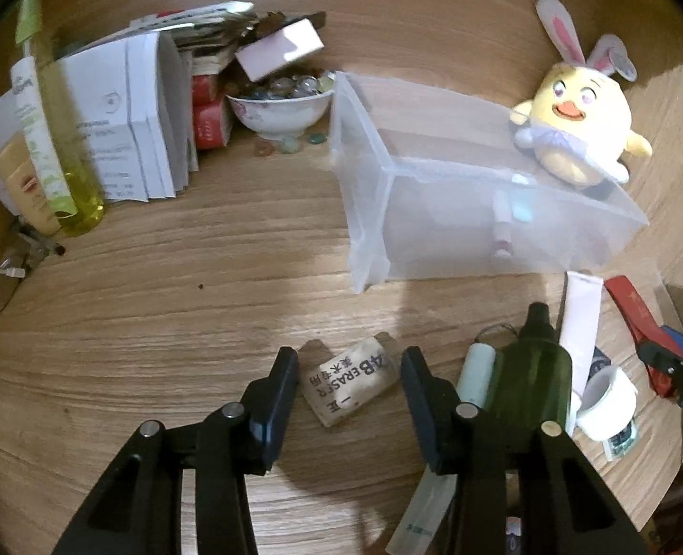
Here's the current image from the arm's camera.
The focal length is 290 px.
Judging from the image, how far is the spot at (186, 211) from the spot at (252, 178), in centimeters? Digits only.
6.1

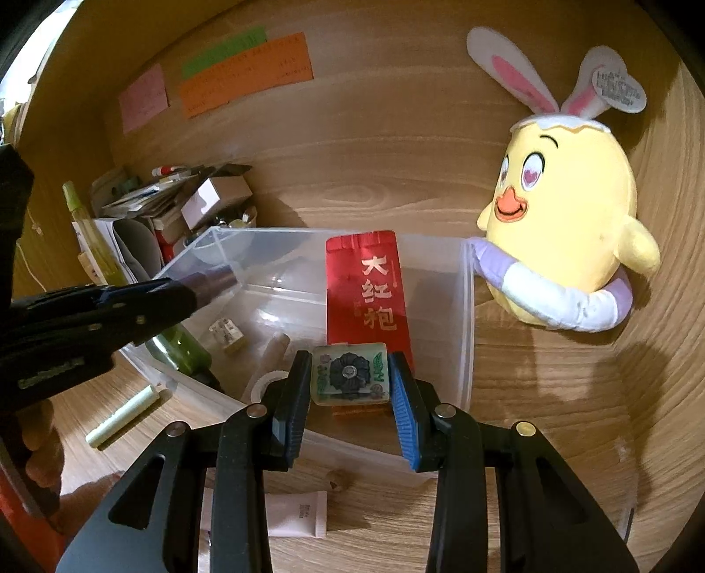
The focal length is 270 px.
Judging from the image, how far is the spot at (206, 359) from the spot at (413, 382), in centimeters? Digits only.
17.2

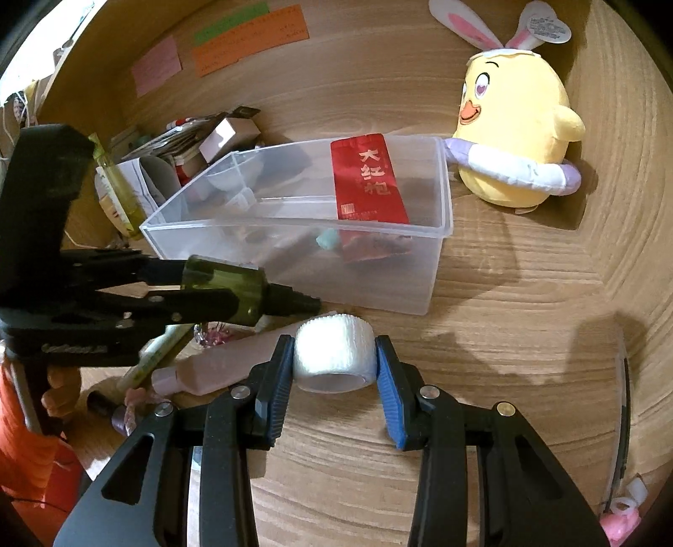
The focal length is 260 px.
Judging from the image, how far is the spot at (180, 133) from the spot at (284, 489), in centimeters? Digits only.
41.9

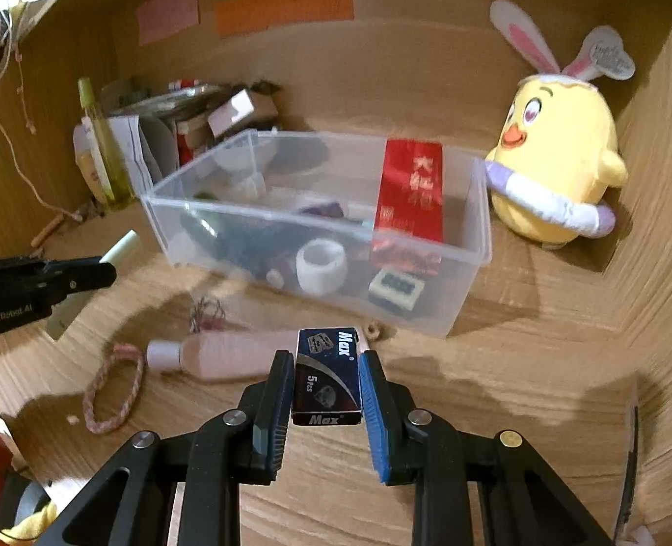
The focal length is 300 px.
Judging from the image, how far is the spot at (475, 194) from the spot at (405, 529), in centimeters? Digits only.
22.5

